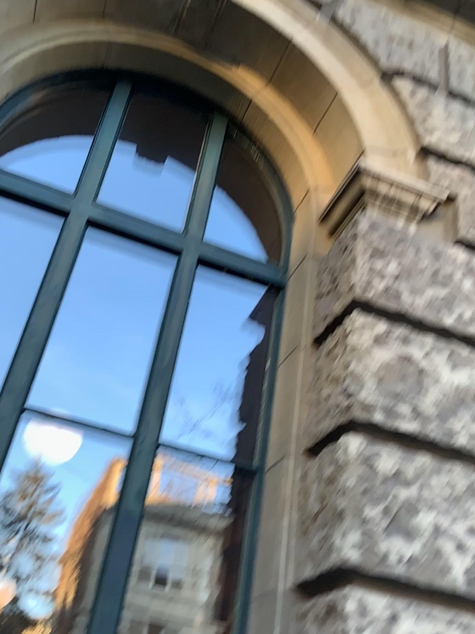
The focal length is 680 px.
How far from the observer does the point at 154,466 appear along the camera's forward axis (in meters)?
2.67

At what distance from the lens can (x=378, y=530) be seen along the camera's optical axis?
2.15 m

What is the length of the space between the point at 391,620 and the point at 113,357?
150 centimetres

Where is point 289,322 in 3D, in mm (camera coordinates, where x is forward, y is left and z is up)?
(3118, -237, -27)

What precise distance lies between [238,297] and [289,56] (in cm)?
127

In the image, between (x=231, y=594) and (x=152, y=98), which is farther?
(x=152, y=98)

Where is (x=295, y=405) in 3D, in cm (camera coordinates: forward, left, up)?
(275, -24, -36)

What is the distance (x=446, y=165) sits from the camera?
10.8 feet

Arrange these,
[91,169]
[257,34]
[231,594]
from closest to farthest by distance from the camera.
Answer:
[231,594]
[91,169]
[257,34]

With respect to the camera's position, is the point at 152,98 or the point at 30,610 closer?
the point at 30,610

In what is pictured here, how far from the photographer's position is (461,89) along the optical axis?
3736mm

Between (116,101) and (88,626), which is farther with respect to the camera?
(116,101)

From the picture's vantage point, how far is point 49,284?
2.87 metres

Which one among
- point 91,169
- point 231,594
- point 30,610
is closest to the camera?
point 30,610

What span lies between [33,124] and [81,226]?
4.95ft

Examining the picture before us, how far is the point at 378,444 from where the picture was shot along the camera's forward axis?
235 centimetres

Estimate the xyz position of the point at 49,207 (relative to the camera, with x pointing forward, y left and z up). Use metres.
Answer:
(3.14, 0.86, 0.50)

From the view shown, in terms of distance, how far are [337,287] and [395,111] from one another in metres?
1.11

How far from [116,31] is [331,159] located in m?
1.27

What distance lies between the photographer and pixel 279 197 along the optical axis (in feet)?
11.9

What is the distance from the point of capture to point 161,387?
2822 mm

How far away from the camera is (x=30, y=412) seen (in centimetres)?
257

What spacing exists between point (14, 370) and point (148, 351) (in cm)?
61
